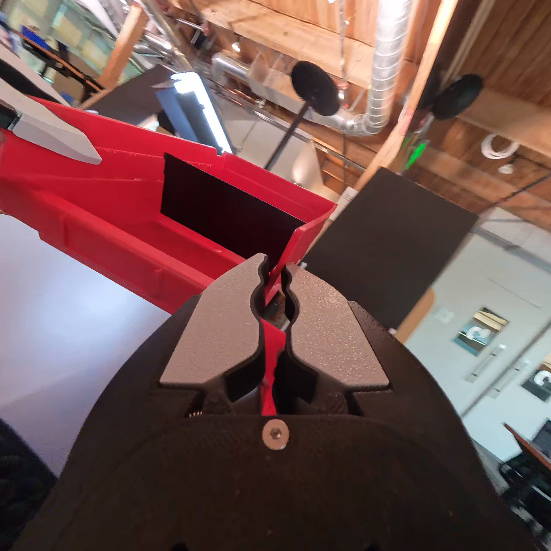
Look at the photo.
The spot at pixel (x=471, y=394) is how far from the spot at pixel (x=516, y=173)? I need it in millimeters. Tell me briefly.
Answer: Best guess: 3534 millimeters.
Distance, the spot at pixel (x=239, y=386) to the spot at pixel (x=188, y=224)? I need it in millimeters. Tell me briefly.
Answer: I'd say 258 millimeters.
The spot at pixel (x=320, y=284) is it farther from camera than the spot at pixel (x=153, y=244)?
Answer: No.
